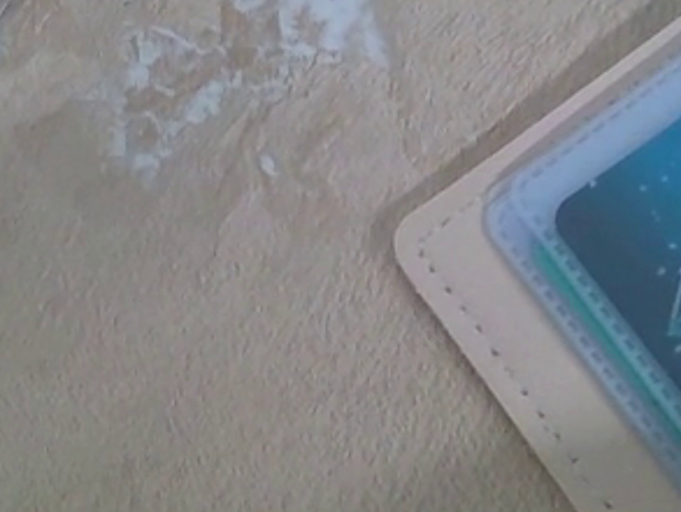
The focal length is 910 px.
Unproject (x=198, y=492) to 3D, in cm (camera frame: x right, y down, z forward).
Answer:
(-1.8, 3.0, 11.7)

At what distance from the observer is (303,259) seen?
12.0 cm

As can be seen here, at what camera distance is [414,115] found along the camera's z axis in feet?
0.395

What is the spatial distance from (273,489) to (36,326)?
1.57 inches

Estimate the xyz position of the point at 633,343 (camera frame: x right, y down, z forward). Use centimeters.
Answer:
(3.3, 1.0, 10.8)

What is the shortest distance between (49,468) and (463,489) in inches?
2.13

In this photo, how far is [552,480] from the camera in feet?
0.363

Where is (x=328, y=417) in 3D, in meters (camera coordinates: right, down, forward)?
(-0.002, 0.020, 0.116)

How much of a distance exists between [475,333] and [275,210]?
3.0cm

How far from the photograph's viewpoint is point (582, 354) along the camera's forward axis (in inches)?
4.35

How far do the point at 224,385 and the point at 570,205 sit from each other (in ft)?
0.161

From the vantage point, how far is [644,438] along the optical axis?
107 millimetres

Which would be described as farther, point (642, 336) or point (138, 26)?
point (138, 26)

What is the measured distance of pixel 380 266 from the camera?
118mm

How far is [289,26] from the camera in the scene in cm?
12.5

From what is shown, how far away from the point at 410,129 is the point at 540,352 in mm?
33

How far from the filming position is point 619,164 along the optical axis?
11.3cm

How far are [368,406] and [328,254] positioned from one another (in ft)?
0.065

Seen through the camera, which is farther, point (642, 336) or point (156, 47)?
point (156, 47)

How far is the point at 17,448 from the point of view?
0.122m
